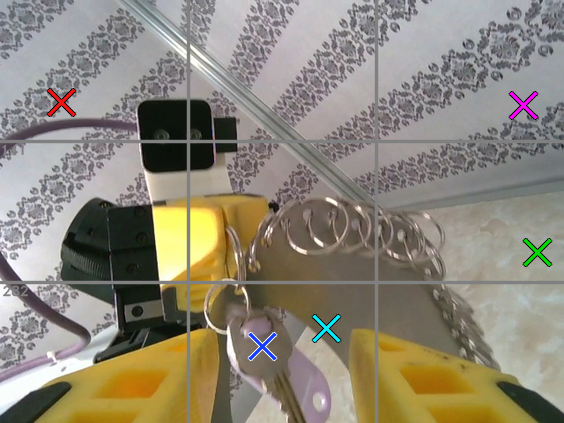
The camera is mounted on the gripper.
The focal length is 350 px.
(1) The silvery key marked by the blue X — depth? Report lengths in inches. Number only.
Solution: 4.5
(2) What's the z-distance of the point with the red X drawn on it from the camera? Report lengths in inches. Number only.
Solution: 28.4
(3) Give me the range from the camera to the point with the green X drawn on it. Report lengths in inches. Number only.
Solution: 17.1
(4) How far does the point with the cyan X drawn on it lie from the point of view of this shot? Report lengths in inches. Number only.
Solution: 4.8
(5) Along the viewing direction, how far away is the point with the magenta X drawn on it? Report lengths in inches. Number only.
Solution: 17.7
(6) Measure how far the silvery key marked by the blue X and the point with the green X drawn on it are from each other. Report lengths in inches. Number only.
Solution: 18.1
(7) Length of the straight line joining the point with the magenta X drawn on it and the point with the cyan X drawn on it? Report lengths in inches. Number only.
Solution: 18.9
